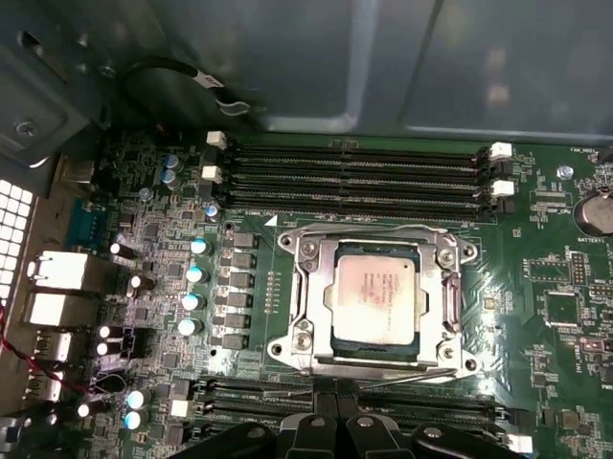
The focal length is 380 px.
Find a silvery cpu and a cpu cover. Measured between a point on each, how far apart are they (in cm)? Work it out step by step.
Silvery cpu: at (375, 297), depth: about 18.4 cm
Cpu cover: at (447, 288), depth: about 18.5 cm
Offset in the image plane: about 3.6 cm
Depth offset = 18.5 - 18.4 = 0.1 cm
Straight-line distance = sqrt(offset in the image plane^2 + depth offset^2) = sqrt(3.6^2 + 0.1^2) = 3.6 cm
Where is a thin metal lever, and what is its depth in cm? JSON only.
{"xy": [434, 373], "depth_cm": 17.9}
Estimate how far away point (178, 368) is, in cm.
19.0
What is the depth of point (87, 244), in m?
0.203
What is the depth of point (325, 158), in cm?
20.8
